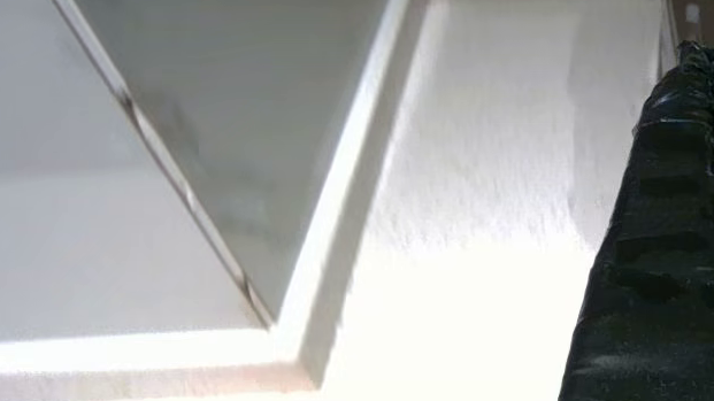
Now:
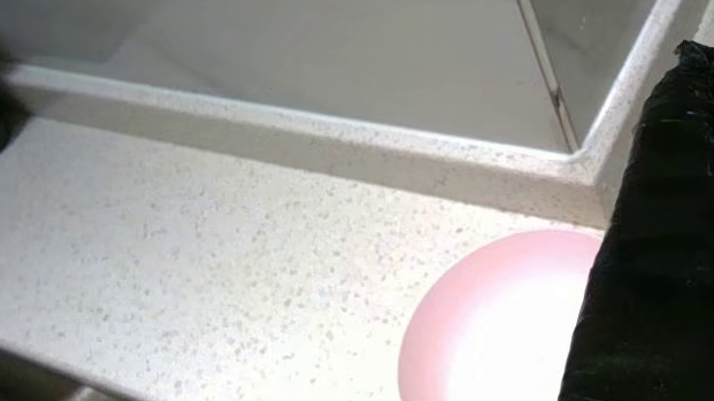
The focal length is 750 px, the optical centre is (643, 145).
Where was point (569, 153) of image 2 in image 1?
[267, 331]
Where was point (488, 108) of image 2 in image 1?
[169, 305]
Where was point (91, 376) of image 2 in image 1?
out of view
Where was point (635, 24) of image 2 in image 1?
[316, 187]
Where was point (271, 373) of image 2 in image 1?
out of view
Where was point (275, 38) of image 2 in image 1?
out of view
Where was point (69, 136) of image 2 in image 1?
out of view
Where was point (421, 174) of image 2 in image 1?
[98, 384]
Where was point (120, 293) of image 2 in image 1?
out of view
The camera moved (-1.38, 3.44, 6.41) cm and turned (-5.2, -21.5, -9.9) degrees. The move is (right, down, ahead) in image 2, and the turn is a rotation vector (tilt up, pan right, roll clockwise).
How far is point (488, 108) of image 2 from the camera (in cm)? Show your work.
In image 1: (169, 305)
Lens distortion: small
Without the rotation = (169, 305) rotated by (5.2, 21.5, 9.9) degrees = (491, 168)
Shift in y = 168 − 108 = 60 px
Pixels from centre = 168 − 145 = 23 px
Depth = (focal length × move down − pixels from centre × move ahead) / shift = (750 × 3.44 − 23 × 6.41) / 60 = (2580 − 147.43) / 60 = 2432.57 / 60 = 40.5 cm
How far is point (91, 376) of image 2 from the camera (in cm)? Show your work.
In image 1: out of view, so can't triangulate
Depth by eye ≈ 41.0 cm
